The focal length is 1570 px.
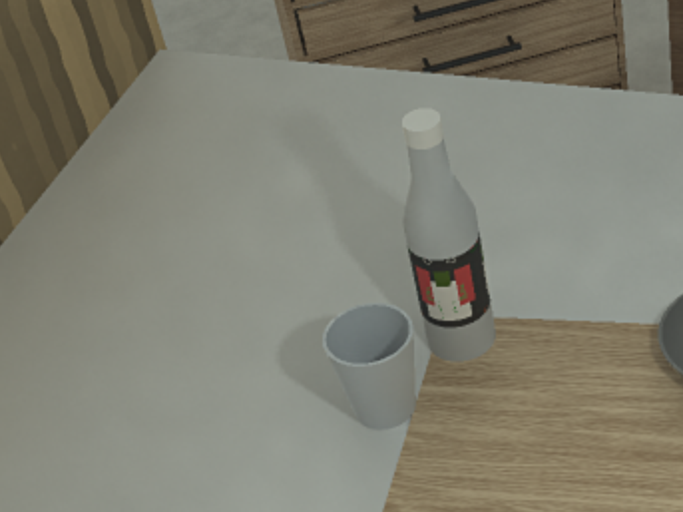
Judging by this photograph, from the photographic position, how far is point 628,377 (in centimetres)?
128.0

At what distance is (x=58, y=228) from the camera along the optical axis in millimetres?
1584

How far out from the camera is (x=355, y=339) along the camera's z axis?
1.294 meters

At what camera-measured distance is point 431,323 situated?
51.85 inches
